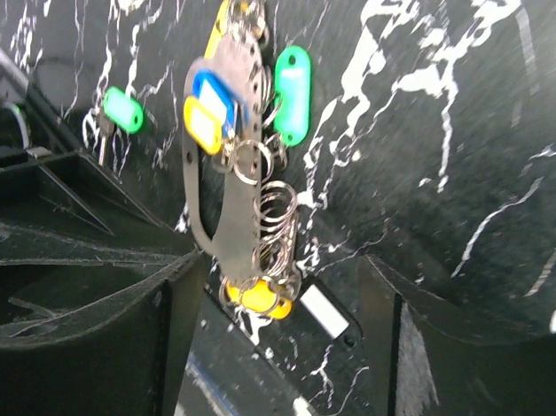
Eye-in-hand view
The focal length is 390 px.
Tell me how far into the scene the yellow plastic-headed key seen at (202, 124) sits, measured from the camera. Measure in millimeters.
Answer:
223 millimeters
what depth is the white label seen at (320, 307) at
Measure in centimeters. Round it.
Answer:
22 centimeters
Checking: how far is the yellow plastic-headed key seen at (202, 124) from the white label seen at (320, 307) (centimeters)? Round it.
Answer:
13 centimeters
